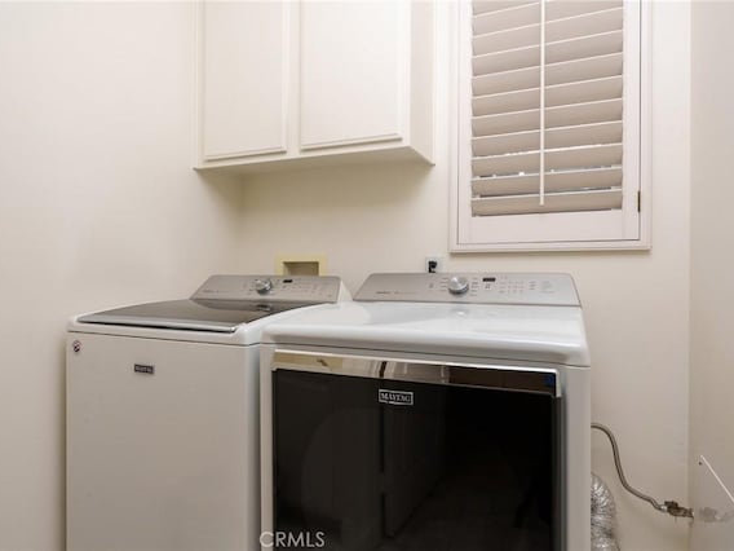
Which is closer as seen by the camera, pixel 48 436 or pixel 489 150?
pixel 48 436

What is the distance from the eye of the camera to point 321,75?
62.2 inches

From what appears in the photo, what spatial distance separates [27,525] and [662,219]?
2.04 m

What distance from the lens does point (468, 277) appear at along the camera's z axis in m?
1.50

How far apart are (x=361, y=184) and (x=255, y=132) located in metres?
0.45

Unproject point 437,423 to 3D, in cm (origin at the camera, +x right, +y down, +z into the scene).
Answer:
(14, 29, 92)

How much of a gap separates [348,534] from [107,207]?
3.80ft

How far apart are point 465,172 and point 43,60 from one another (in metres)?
1.32

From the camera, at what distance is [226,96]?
67.6 inches

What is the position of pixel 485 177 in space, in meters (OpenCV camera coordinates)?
(0.42, -0.35, 1.68)

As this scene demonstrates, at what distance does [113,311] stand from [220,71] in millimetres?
964

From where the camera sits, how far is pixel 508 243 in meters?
1.64

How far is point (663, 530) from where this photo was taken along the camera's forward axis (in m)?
1.47

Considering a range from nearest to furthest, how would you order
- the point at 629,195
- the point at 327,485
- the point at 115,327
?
the point at 327,485 → the point at 115,327 → the point at 629,195

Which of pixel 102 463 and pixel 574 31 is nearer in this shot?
pixel 102 463

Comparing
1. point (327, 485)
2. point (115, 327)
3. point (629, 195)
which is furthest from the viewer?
point (629, 195)

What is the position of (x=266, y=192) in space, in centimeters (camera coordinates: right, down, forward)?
(-44, -37, 205)

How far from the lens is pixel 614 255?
152 centimetres

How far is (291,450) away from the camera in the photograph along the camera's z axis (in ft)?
3.45

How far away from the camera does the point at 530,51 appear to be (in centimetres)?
160

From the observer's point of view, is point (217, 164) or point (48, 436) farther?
point (217, 164)

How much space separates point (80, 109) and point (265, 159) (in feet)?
1.91

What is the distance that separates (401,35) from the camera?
1477 mm
